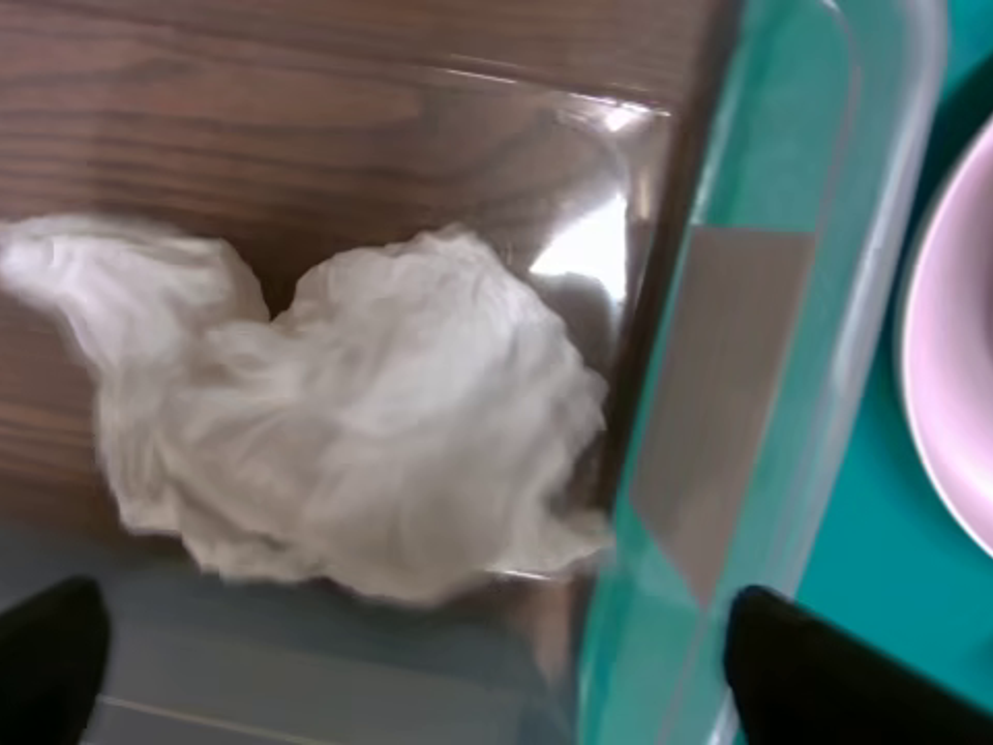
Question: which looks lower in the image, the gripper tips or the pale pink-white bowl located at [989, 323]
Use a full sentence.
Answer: In the image, the gripper tips appear lower than the pale pink-white bowl located at [989, 323].

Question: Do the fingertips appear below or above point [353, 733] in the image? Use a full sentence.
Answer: The fingertips appear above point [353, 733] in the image.

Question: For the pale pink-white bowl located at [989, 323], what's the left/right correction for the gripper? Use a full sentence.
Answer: To line the gripper up with the pale pink-white bowl located at [989, 323], it needs to move 16.8 centimeters to the right.

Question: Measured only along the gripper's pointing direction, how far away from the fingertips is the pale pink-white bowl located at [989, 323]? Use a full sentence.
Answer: The approach-axis offset between the TCP and the pale pink-white bowl located at [989, 323] is 11.1 centimeters.

